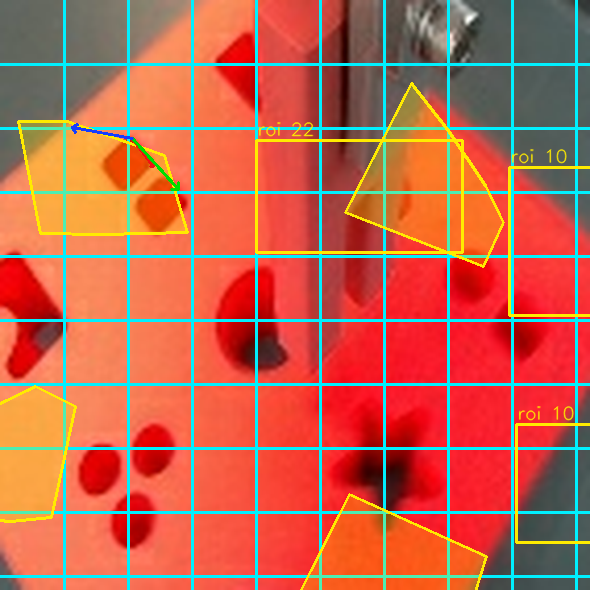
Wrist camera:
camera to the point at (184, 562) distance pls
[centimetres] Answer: 23.3 centimeters
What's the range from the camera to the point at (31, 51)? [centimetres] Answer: 38.5 centimeters
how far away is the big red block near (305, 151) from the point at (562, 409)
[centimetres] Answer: 16.3 centimeters
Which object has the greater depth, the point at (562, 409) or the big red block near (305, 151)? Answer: The point at (562, 409)
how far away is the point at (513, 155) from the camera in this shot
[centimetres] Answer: 35.1 centimeters
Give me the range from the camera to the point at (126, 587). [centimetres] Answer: 23.0 centimeters
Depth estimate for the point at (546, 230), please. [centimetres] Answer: 27.5 centimeters
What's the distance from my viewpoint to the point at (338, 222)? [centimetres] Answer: 15.5 centimeters
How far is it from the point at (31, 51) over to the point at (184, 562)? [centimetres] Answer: 26.5 centimeters
